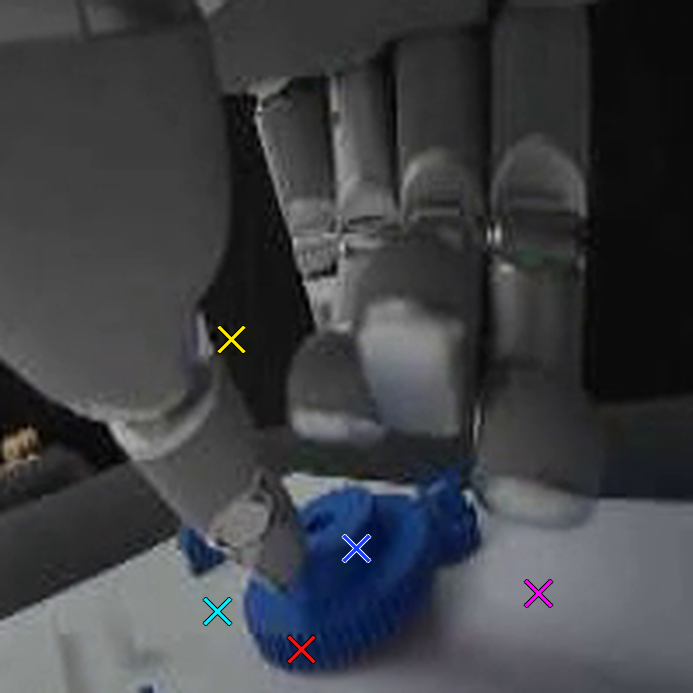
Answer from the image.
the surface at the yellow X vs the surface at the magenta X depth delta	1061 millimetres
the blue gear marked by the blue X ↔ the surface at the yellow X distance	1096 millimetres
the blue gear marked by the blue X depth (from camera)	122 millimetres
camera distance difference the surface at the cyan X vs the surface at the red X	43 millimetres
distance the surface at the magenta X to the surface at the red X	63 millimetres
